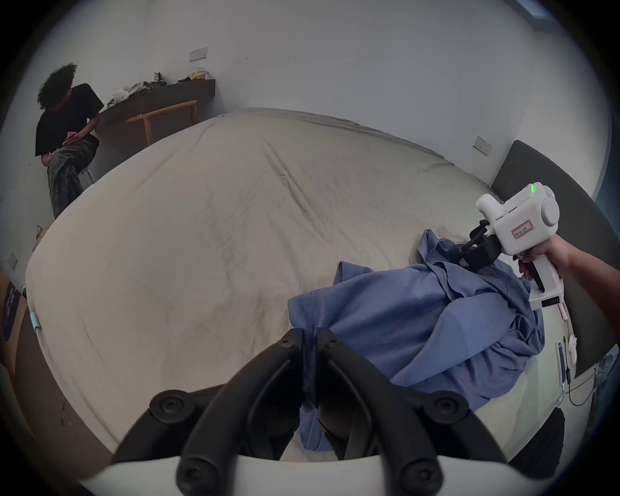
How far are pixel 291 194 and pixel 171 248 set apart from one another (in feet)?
0.687

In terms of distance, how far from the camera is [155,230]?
0.707 feet

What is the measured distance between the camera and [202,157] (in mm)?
383

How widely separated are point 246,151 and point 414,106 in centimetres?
113.3

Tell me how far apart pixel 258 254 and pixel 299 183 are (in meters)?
0.187

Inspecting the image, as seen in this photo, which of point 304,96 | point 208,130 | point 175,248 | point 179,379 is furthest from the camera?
point 304,96

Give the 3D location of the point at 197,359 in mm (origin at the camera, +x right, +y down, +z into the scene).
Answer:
(-102, 101, 130)

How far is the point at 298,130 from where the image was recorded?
63.5 centimetres

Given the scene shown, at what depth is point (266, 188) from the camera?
317 mm

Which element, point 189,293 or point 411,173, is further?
point 411,173

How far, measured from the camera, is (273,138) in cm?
52.3

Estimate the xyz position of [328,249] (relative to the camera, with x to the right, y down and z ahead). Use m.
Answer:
(0.023, 0.003, 0.240)

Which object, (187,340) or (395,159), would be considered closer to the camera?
(187,340)

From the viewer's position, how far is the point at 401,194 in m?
0.395

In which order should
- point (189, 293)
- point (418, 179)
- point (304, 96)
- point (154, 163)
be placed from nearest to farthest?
point (189, 293), point (154, 163), point (418, 179), point (304, 96)

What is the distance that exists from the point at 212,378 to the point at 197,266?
0.127 metres

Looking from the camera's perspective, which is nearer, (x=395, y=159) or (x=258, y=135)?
(x=258, y=135)

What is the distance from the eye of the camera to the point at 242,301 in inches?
6.94

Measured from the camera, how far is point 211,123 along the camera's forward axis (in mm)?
643

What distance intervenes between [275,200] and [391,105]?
3.818ft

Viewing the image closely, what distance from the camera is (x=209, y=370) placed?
12.6 centimetres

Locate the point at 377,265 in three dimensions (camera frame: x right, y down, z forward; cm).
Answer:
(8.9, 2.3, 23.6)

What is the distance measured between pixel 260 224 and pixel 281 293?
0.110 metres
